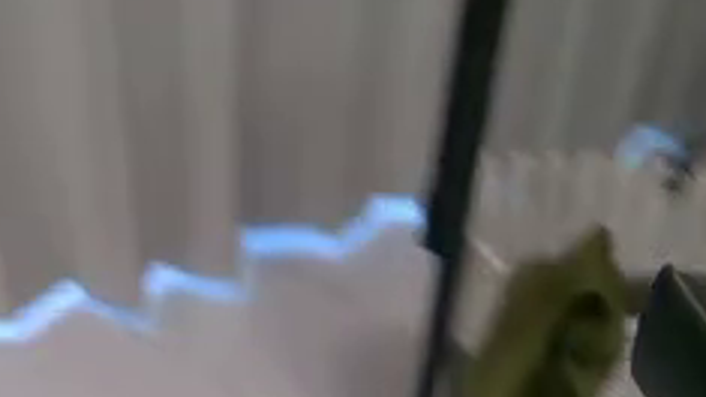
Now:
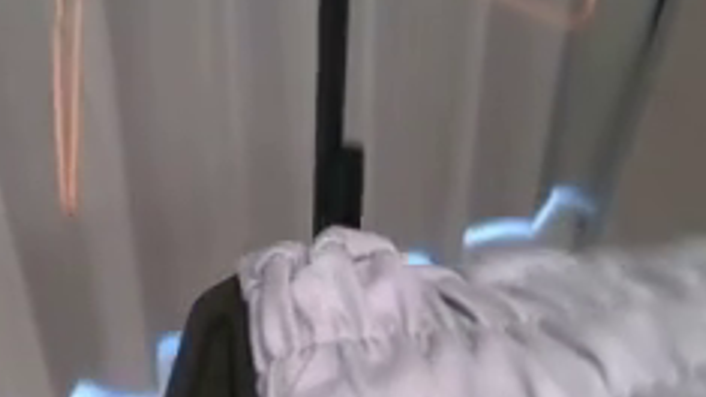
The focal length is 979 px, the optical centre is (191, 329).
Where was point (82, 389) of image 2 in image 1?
[161, 271]
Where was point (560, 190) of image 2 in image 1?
[644, 130]
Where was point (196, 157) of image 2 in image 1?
[299, 38]
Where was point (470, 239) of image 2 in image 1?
hidden
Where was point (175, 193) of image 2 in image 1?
[275, 74]
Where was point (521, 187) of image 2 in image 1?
[612, 120]
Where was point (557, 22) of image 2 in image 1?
out of view
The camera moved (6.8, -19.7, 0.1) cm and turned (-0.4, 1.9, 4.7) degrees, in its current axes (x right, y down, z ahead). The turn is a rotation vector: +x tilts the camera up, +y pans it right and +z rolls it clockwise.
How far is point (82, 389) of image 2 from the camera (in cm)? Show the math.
Match in image 1: (161, 271)
Lens distortion: small
Without the rotation = (161, 271) rotated by (0.4, -1.9, -4.7) degrees = (124, 268)
Parallax in y = 268 − 389 = -121 px
Pixels from centre = 268 − 329 = -61 px
Depth = (focal length × move down − pixels from centre × move ahead) / parallax = (979 × (-19.7) − (-61) × 0.1) / (-121) = (-19286.3 − (-6.1)) / (-121) = -19280.2 / (-121) = 159.3 cm
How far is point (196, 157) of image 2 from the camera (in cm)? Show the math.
Match in image 1: (299, 38)
Lens distortion: small
Without the rotation = (299, 38) rotated by (0.4, -1.9, -4.7) degrees = (242, 25)
Parallax in y = 25 − 157 = -132 px
Pixels from centre = 25 − 329 = -304 px
Depth = (focal length × move down − pixels from centre × move ahead) / parallax = (979 × (-19.7) − (-304) × 0.1) / (-132) = (-19286.3 − (-30.4)) / (-132) = -19255.9 / (-132) = 145.9 cm
